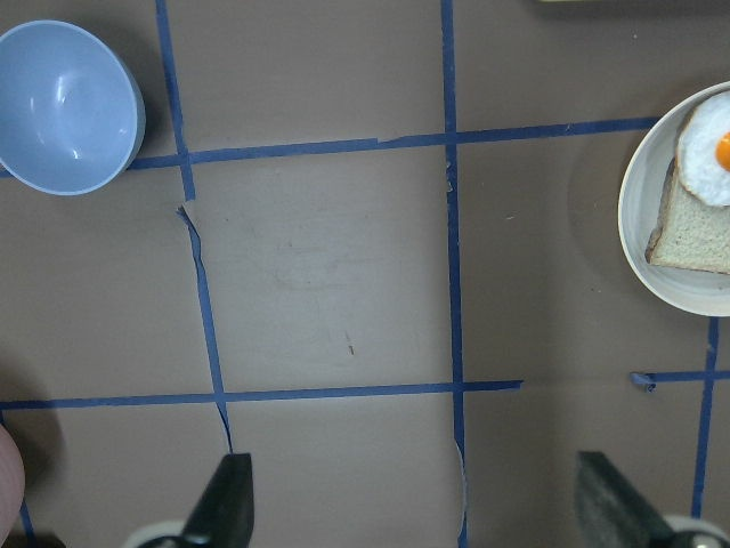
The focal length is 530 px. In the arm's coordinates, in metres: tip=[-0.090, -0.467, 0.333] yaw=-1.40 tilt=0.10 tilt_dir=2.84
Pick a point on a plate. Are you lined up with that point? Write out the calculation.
Plate: pixel (639, 228)
Spot straight below the gripper: (400, 263)
Gap right in the picture ≈ 0.209 m
Gap up in the picture ≈ 0.031 m
Picture right, in the arm's axes = (cos(yaw), sin(yaw)) = (cos(-1.40), sin(-1.40)) = (0.170, -0.985)
Picture up, in the arm's axes = (-sin(yaw), cos(yaw)) = (0.985, 0.170)
Move = gap right * picture right + gap up * picture up = 0.209 * (0.170, -0.985) + 0.031 * (0.985, 0.170) = (0.066, -0.201) m
New position = tip + move = (-0.090, -0.467) + (0.066, -0.201) = (-0.024, -0.668) m
Distance to move = sqrt(0.066^2 + (-0.201)^2) = 0.212 m
Lined up (within 0.02 m)? 0.212 >= 0.02, so no
